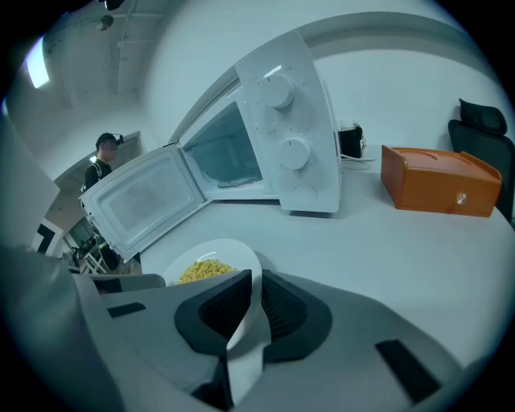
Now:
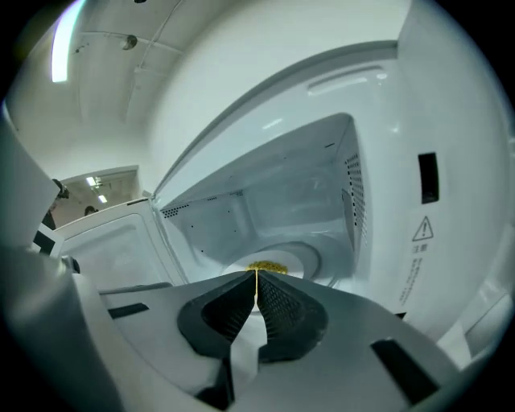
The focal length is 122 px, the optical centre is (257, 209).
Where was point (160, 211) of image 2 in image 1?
[182, 148]
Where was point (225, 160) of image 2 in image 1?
[211, 117]
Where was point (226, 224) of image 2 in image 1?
[223, 158]
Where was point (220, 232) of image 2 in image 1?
[219, 163]
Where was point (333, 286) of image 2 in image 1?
[272, 174]
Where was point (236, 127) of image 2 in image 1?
[212, 107]
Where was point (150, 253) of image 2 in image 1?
[178, 172]
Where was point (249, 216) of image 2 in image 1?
[239, 153]
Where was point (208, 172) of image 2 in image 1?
[206, 122]
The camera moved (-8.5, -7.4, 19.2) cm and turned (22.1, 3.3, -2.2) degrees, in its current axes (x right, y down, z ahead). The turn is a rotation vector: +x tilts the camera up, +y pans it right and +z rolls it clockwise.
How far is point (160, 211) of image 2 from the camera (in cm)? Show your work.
In image 1: (182, 148)
Lens distortion: too large to triangulate
Estimated depth ≈ 19.8 cm
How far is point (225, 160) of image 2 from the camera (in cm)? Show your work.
In image 1: (211, 117)
Lens distortion: too large to triangulate
Estimated depth ≈ 8.0 cm
